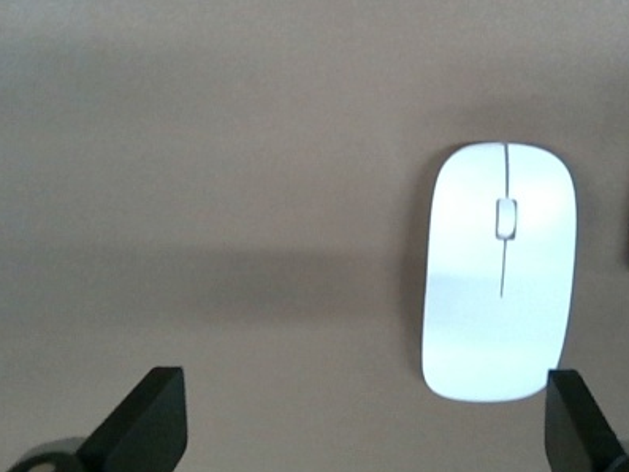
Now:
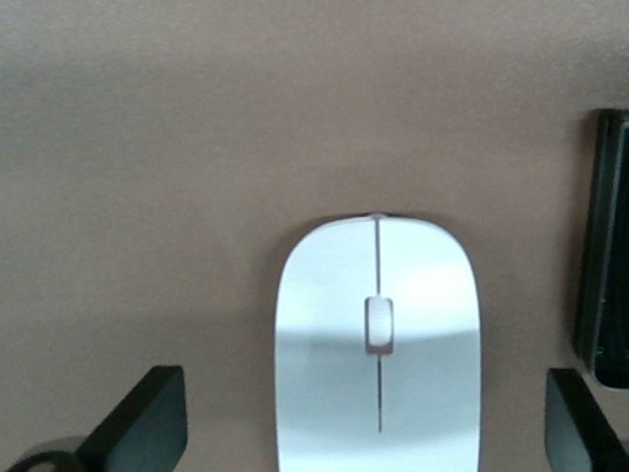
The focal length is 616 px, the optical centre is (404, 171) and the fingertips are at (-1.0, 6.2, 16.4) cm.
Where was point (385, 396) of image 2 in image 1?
[506, 272]
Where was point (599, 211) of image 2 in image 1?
out of view
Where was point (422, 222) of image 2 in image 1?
[538, 148]
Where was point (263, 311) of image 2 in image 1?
[413, 210]
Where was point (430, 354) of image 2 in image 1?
[540, 243]
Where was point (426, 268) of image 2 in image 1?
[541, 180]
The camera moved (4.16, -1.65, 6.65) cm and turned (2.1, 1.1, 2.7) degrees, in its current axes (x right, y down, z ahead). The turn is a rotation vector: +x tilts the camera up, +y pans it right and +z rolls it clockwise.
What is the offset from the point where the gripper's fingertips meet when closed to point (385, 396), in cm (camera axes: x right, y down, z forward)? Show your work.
Same point in image 1: (506, 272)
Lens distortion: small
Without the rotation = (506, 272) rotated by (-2.1, -1.1, -2.7) degrees = (500, 290)
Shift in x = 500 − 385 = 115 px
Pixels from centre = 500 − 404 = 96 px
Depth = (focal length × move right − pixels from centre × move ahead) / shift = (616 × 4.16 − 96 × 6.65) / 115 = (2562.56 − 638.4) / 115 = 1924.16 / 115 = 16.7 cm
Right of the camera = (x − centre x) × depth / focal length = (385 − 404) × 16.7 / 616 = -0.5 cm
Down from the camera = (y − centre y) × depth / focal length = (396 − 171) × 16.7 / 616 = 6.1 cm
Offset = (right, down, depth) − fingertips = (-0.5, 6.1, 16.7) − (-1.0, 6.2, 16.4) = (0.5, -0.1, 0.3) cm
Would closing now pinch that exact spot? yes
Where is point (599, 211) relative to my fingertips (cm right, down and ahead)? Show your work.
Same point in image 1: out of view, so can't triangulate
Estimated depth ≈ 17.6 cm
Right of the camera = (x − centre x) × depth / focal length = (599 − 404) × 17.6 / 616 = 5.6 cm
Down from the camera = (y − centre y) × depth / focal length = (211 − 171) × 17.6 / 616 = 1.1 cm
Offset = (right, down, depth) − fingertips = (5.6, 1.1, 17.6) − (-1.0, 6.2, 16.4) = (6.6, -5.1, 1.2) cm
Would closing now pinch that exact spot? no
